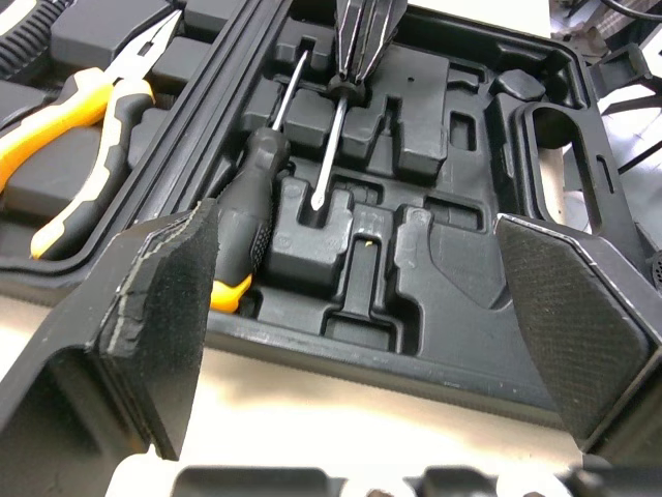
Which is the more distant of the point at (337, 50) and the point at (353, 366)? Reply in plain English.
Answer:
Probably the point at (337, 50).
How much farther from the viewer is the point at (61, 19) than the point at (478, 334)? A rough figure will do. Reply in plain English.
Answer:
Around 5 centimetres deeper.
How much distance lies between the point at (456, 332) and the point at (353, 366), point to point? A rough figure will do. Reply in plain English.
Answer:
Around 4 centimetres.
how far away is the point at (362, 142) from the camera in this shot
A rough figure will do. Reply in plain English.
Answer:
Its depth is about 19 centimetres.
